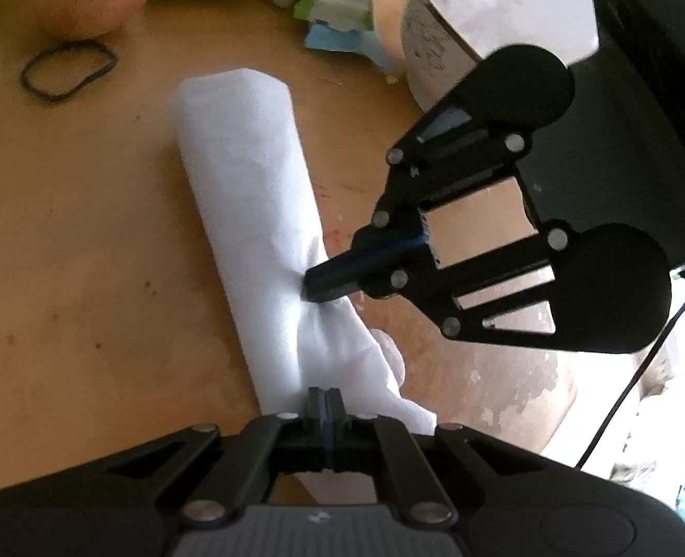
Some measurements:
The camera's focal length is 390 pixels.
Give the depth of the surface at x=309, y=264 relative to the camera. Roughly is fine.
roughly 169 millimeters

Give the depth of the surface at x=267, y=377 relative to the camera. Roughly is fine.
roughly 153 millimeters

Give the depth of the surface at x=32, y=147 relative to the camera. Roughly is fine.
roughly 143 millimeters

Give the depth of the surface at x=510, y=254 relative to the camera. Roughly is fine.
roughly 117 millimeters

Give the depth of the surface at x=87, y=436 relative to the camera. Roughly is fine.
roughly 120 millimeters

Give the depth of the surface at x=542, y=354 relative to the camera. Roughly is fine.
roughly 284 millimeters

